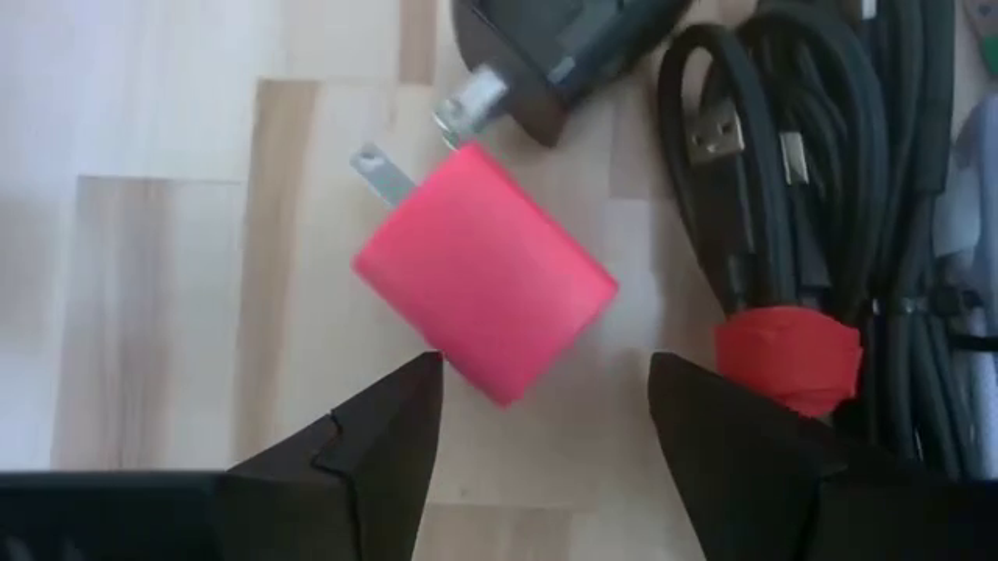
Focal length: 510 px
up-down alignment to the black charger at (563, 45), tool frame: Up by 2.5 in
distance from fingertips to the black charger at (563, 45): 2.5 in
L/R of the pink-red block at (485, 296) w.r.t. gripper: Left
